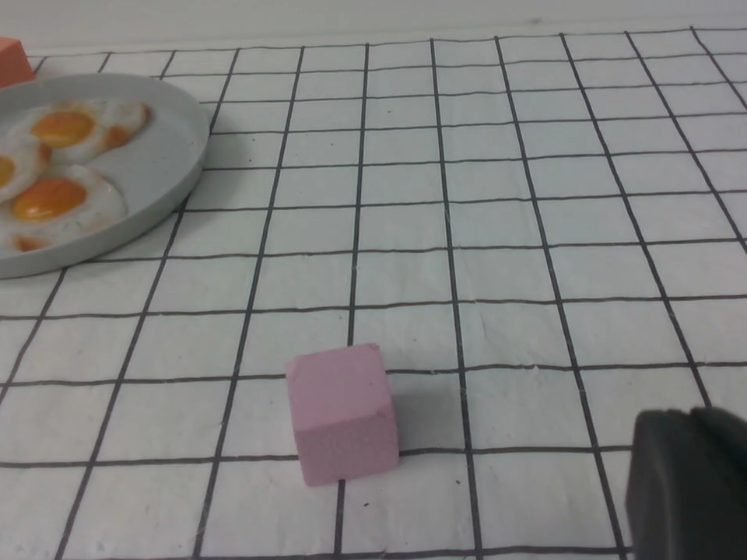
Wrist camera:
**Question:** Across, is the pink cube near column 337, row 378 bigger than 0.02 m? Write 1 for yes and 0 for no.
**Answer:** 1

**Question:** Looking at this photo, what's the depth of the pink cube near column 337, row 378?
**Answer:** Roughly 0.250 m from the viewpoint.

